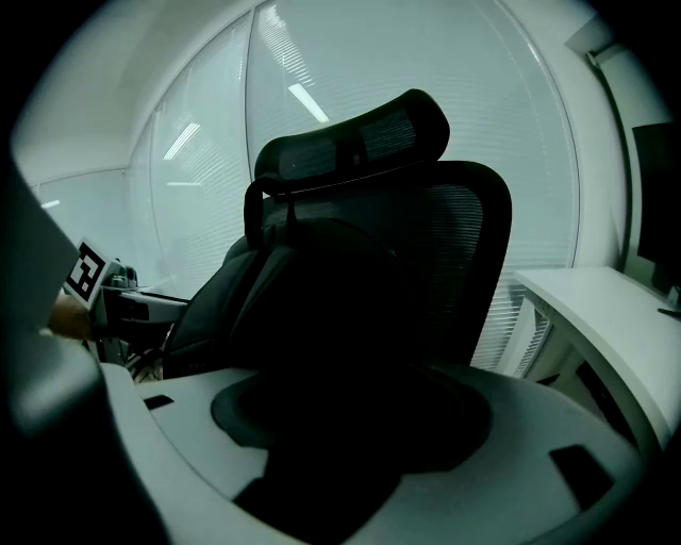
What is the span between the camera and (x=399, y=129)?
196mm

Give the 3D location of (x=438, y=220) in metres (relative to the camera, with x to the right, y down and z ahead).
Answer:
(0.151, -0.080, 0.221)

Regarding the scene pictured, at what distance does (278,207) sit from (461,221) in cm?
35.0

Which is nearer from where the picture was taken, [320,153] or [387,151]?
[387,151]

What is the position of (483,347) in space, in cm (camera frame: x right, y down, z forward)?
(38.6, 20.5, 32.9)

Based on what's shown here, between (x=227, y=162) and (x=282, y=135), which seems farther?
(x=227, y=162)

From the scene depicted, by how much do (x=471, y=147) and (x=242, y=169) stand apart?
0.765 m

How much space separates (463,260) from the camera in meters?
0.215

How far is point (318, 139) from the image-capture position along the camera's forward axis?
10.54 inches

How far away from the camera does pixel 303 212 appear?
0.313 metres

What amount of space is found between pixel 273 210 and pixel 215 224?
524 mm

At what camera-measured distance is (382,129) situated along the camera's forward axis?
21.3cm

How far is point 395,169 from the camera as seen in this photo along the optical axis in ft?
0.732

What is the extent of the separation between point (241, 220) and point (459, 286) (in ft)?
2.358

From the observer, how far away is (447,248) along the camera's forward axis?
8.77 inches

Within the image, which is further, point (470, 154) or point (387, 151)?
point (470, 154)

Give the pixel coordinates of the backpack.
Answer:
[320, 302]

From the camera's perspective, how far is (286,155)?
0.934ft
